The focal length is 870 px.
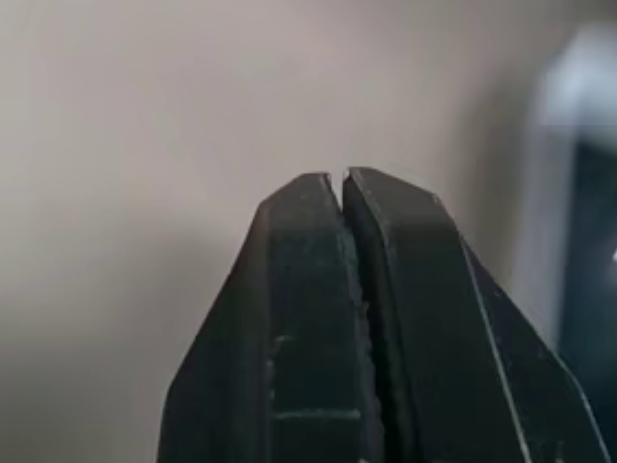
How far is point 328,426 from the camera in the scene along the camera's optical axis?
6.0 centimetres

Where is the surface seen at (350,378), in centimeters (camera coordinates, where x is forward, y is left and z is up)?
(6.3, -0.3, -1.0)

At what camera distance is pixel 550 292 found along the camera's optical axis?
5.32 inches

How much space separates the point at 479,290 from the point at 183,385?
2.5 centimetres

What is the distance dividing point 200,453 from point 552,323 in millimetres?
81

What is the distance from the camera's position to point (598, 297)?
0.135m

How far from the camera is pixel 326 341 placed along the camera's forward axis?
2.57 inches

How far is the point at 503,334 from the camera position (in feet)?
0.223

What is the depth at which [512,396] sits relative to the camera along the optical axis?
6.4 cm

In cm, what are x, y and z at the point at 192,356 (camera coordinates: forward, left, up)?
(6.9, 0.9, -1.0)

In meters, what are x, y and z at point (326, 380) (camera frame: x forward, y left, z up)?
(0.063, -0.001, -0.011)

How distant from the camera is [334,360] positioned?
2.52 inches

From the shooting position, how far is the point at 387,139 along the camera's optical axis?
14.5 cm

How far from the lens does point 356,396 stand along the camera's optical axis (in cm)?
6.2
